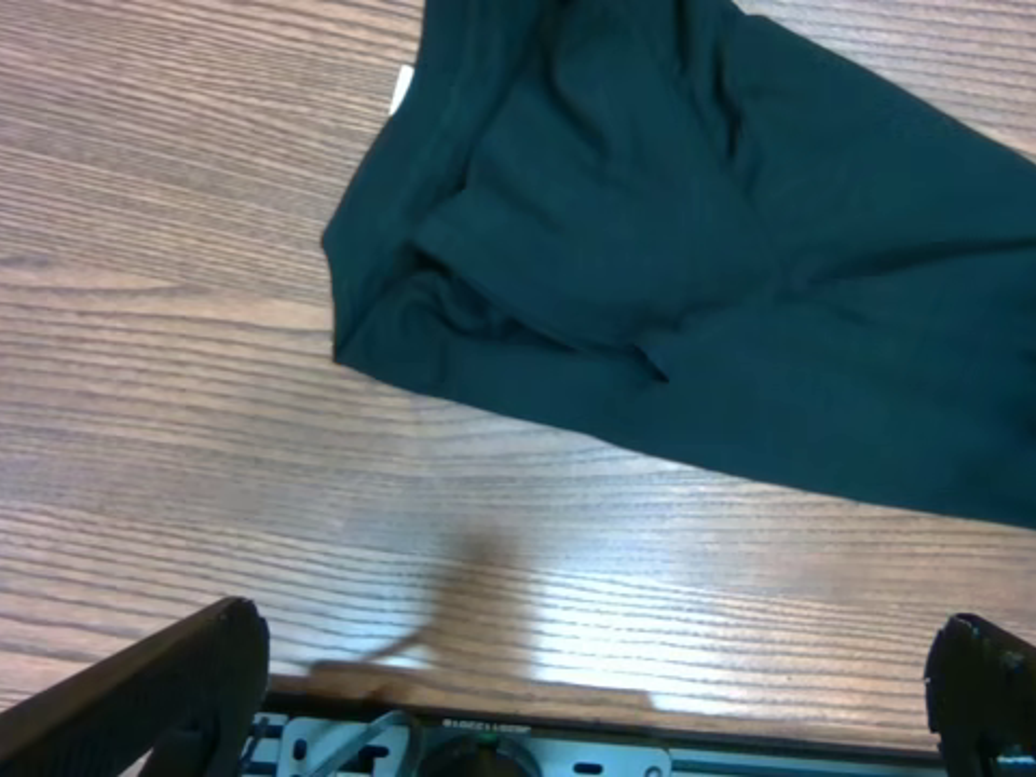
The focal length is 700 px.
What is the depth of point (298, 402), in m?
0.358
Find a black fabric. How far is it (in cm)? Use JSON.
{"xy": [689, 251], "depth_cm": 37.5}
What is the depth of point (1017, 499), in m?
0.419
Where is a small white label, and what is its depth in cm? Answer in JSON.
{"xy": [406, 72], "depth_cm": 35.0}
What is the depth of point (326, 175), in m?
0.349
